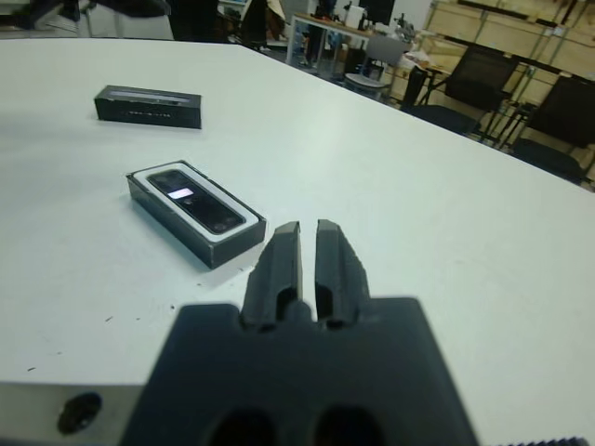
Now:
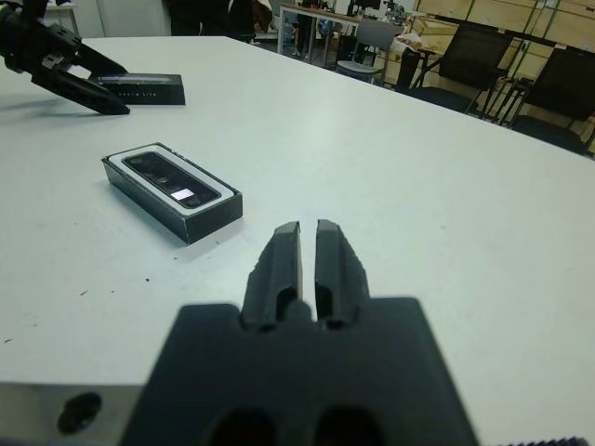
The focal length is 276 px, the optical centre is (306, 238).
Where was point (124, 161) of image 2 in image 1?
[148, 178]
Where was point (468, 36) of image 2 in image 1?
[475, 58]
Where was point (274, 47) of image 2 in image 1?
[284, 55]
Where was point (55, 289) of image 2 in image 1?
[78, 313]
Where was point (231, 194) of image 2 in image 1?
[255, 220]
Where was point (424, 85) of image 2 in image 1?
[429, 102]
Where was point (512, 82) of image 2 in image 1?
[516, 106]
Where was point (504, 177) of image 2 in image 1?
[514, 211]
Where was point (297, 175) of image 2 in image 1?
[315, 198]
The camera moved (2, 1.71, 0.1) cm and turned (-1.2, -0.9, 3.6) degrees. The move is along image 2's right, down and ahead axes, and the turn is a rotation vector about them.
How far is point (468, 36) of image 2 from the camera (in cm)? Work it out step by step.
In image 1: (475, 58)
Lens distortion: small
Without the rotation = (475, 58) rotated by (1.2, 0.9, -3.6) degrees = (471, 37)
Disparity in x = 471 - 468 = 3 px, too small to triangulate
Depth by eye ≈ 206.0 cm
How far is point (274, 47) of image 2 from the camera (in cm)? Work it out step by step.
In image 1: (284, 55)
Lens distortion: small
Without the rotation = (284, 55) rotated by (1.2, 0.9, -3.6) degrees = (276, 48)
Disparity in x = 276 - 274 = 2 px, too small to triangulate
Depth by eye ≈ 355.0 cm
